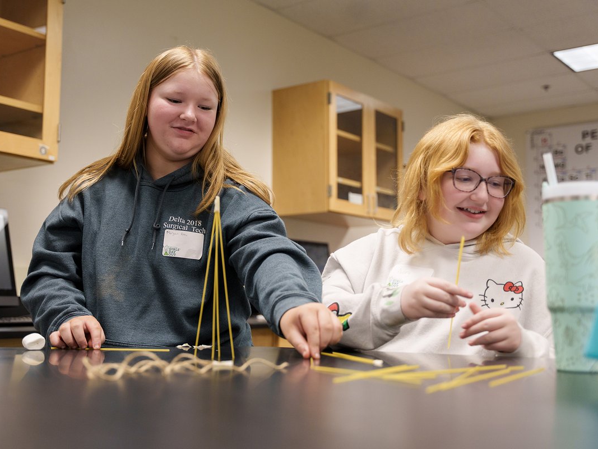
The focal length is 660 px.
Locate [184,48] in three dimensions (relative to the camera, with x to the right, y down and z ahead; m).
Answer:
(-0.24, -0.36, 1.36)

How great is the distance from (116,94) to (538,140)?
3.95m

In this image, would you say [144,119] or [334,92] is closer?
[144,119]

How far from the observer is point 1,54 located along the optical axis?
2.25 m

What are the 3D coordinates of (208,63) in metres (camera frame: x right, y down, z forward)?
(-0.18, -0.33, 1.34)

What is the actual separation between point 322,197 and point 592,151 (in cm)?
294

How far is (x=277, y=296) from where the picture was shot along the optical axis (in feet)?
3.10

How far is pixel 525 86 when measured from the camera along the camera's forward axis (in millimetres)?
5071

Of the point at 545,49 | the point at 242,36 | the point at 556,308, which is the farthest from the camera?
the point at 545,49

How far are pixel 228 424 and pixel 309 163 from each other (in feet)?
10.6

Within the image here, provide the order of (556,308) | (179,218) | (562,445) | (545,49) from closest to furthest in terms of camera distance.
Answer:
(562,445), (556,308), (179,218), (545,49)

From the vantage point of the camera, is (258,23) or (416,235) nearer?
(416,235)

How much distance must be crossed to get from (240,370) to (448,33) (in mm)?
3729

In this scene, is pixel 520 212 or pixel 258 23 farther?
pixel 258 23

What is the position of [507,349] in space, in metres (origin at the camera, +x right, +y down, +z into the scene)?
(0.29, 0.17, 0.91)

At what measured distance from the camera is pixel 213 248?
1267 mm

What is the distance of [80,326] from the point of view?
102 cm

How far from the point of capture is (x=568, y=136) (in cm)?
551

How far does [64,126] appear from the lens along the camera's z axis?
271 centimetres

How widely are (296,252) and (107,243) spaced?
15.6 inches

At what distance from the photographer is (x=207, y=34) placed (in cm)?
338

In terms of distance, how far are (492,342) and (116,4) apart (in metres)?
2.59

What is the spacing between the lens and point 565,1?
11.7 ft
